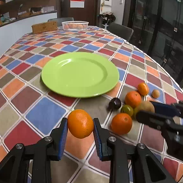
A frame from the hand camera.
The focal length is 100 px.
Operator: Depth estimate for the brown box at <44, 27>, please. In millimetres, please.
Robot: Maybe 729 mm.
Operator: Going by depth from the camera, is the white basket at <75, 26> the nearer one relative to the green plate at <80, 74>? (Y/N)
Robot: N
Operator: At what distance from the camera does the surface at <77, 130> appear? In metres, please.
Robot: It's roughly 0.100 m from the lens.
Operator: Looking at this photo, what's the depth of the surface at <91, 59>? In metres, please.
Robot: Somewhere near 0.332 m.
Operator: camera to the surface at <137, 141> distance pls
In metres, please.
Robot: Looks like 0.162 m.
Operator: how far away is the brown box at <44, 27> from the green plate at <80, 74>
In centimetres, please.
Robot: Just about 84.1 cm.
